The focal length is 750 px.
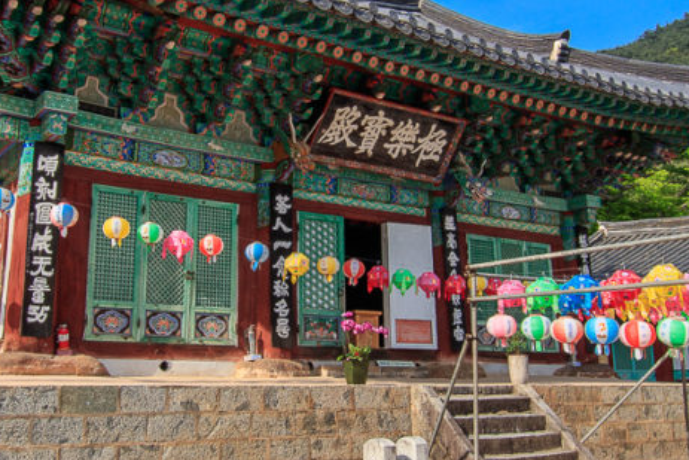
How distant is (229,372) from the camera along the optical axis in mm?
10093

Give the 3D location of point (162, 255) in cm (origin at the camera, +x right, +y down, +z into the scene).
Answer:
(-248, 33, 1005)

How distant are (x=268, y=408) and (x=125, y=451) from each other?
147 cm

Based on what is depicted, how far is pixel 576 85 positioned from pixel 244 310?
6179mm

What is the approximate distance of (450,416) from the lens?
27.7 feet

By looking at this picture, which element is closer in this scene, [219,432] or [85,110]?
[219,432]

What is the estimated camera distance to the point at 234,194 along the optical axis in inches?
426

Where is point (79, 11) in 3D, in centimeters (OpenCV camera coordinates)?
(-317, -262, 869)

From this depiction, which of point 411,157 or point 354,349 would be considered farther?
point 411,157

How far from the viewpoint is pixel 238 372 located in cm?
977

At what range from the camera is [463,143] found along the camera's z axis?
12.9 m

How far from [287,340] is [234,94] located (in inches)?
140

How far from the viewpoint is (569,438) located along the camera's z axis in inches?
358

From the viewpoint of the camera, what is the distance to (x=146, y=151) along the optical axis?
10.1 m

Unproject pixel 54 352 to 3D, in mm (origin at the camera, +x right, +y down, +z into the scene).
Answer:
(-3508, 1461, 8918)

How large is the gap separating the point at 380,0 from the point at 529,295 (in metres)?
10.1

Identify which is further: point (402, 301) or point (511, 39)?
point (511, 39)

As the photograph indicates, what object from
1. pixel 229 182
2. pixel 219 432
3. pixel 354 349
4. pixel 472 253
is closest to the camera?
pixel 219 432

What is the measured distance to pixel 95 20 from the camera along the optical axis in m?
8.90

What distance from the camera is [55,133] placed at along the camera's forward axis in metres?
9.13

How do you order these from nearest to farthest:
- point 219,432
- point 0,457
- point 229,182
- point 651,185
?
1. point 0,457
2. point 219,432
3. point 229,182
4. point 651,185

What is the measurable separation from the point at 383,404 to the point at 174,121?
4.93m

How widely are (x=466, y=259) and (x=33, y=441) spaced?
8.48 meters
